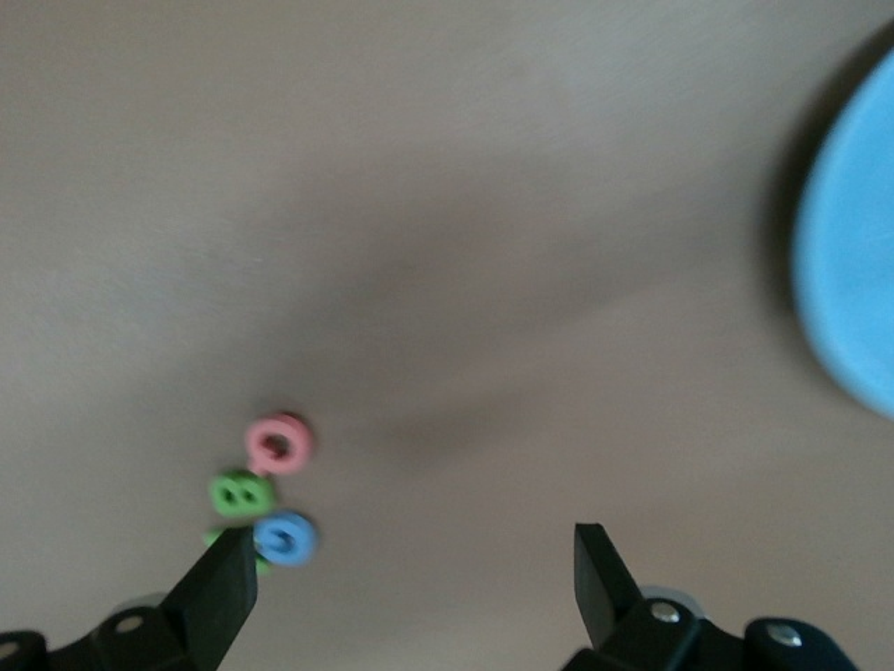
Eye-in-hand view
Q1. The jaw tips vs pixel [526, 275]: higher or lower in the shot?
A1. Lower.

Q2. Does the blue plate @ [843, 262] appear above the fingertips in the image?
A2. Yes.

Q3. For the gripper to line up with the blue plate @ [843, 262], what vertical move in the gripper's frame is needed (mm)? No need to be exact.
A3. Up by 84 mm.

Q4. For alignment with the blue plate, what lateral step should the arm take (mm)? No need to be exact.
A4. Right by 186 mm.

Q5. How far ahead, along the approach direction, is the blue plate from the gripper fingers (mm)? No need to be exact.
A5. Approx. 82 mm.

